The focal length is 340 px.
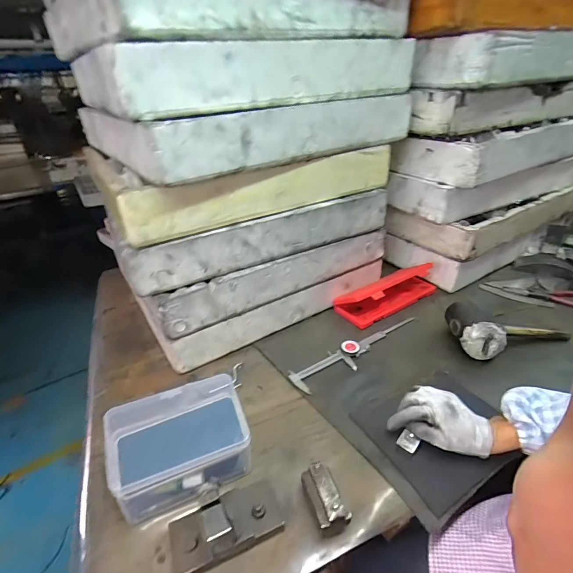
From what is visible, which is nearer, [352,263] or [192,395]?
[192,395]

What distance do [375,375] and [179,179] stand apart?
18.93 inches

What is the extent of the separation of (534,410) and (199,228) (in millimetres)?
554

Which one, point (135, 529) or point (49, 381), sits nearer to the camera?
point (135, 529)

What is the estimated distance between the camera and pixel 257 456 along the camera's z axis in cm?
51.1

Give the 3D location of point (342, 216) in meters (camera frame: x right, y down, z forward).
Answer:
(0.118, -0.147, 0.726)

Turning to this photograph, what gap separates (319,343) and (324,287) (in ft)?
0.424

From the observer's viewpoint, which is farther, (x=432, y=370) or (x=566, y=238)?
(x=566, y=238)

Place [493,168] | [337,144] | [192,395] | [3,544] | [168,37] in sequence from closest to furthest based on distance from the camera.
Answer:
[168,37] → [192,395] → [337,144] → [493,168] → [3,544]

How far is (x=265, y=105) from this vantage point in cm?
54.8

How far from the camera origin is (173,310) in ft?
1.957

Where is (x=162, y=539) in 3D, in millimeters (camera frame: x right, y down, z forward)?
(-154, 316, 430)

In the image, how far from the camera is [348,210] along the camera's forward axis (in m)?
0.728

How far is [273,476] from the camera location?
482 millimetres

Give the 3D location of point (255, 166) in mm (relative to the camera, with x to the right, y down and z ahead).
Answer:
(-51, -195, 563)

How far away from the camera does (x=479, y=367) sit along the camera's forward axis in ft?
2.156

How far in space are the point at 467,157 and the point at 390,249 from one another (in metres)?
0.350

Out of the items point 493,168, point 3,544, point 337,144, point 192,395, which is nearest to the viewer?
point 192,395

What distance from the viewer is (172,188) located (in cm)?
51.0

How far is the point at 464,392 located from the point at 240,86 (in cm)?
62.3

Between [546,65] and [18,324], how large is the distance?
9.367 feet

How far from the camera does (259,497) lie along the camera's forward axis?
1.490 feet

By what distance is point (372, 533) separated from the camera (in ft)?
1.430
